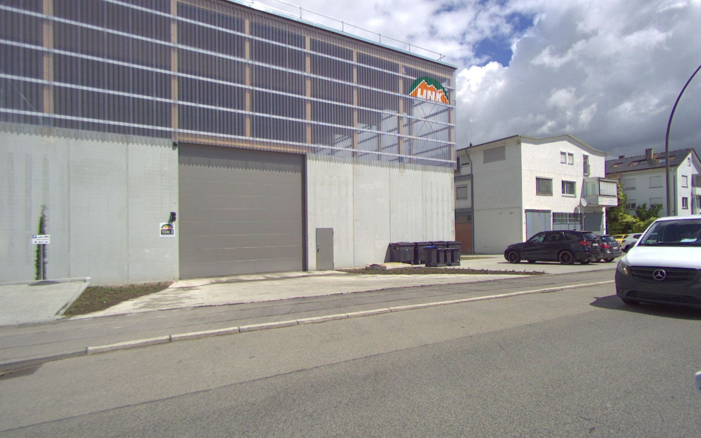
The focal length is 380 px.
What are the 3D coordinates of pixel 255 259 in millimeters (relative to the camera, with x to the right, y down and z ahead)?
(-4780, 1933, 18765)

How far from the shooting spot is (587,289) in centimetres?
969

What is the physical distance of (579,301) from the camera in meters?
7.94

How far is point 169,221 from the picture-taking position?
16474mm

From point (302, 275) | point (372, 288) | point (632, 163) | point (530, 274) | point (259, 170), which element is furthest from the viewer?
point (632, 163)

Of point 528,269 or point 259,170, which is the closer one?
point 528,269

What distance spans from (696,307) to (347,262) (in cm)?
1562

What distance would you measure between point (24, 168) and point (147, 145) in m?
4.23

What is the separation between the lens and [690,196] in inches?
2048

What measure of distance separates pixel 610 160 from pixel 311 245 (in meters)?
58.0

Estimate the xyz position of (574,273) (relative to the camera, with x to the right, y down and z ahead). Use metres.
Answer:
(7.64, 1.78, 12.96)

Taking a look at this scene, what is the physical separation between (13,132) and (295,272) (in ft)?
40.0

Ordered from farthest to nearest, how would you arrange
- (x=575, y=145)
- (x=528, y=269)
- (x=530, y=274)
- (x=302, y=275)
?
1. (x=575, y=145)
2. (x=302, y=275)
3. (x=528, y=269)
4. (x=530, y=274)

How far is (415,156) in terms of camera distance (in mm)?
23960

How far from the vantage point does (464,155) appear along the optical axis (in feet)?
121

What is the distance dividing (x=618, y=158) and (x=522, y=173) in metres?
37.1

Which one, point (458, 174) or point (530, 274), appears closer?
point (530, 274)

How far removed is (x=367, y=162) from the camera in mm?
22138

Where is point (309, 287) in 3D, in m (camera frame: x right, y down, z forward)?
(-1.13, 1.80, 10.24)

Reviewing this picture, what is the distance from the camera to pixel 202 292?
1043cm

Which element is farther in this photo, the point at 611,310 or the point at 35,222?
the point at 35,222

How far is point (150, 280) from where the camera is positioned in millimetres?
15780

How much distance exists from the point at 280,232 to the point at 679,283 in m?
15.8
